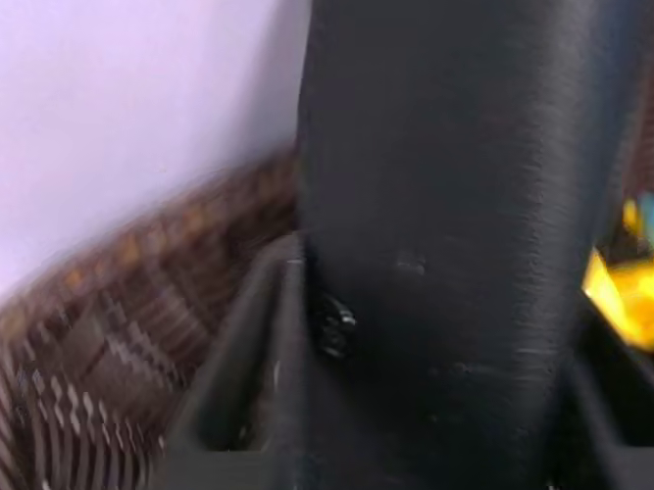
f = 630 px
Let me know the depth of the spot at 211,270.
0.191m
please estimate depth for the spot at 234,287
0.200m
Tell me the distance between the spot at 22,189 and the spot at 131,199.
0.028m
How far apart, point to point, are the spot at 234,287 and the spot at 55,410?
0.062m
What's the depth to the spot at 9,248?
0.179m
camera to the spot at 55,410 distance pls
0.176m
